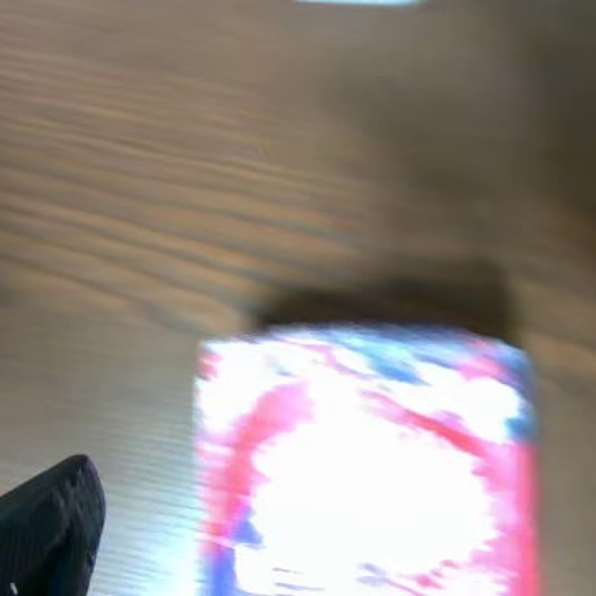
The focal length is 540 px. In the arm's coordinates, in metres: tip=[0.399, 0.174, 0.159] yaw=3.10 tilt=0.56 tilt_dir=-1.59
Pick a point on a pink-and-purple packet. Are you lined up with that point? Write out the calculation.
Pink-and-purple packet: pixel (368, 424)
Where the gripper would land: (362, 425)
Error right in the image ≈ 0.002 m
Error up in the image ≈ 0.000 m
Image right, in the arm's axes = (cos(yaw), sin(yaw)) = (cos(3.10), sin(3.10)) = (-0.999, 0.042)
Image up, in the arm's axes = (-sin(yaw), cos(yaw)) = (-0.042, -0.999)
Move = error right × image right + error up × image up = 0.002 × (-0.999, 0.042) + 0.000 × (-0.042, -0.999) = (-0.002, 0.000) m
Target = tip + move = (0.399, 0.174) + (-0.002, 0.000) = (0.397, 0.174) m
Distance to move = √((-0.002)² + 0.000²) = 0.002 m
Lined up (within 0.02 m)? 0.002 < 0.02, so yes
